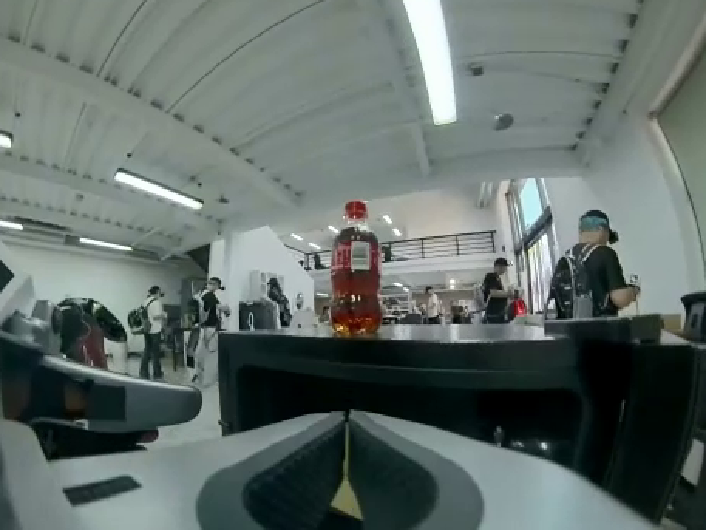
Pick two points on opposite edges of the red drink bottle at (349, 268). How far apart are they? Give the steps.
Real size ≈ 5.4 cm
Endpoints: (331, 268), (379, 268)
Apparent size = 379 - 331 = 48 px
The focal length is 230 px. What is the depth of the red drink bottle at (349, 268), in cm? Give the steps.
Depth = focal length * real size / apparent size = 230 * 5.4 / 48 = 25.9 cm
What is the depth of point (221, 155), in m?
2.039
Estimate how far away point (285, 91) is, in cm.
146.0
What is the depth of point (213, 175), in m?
2.436
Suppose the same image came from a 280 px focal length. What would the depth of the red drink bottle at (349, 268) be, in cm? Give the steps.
Depth = focal length * real size / apparent size = 280 * 5.4 / 48 = 31.5 cm
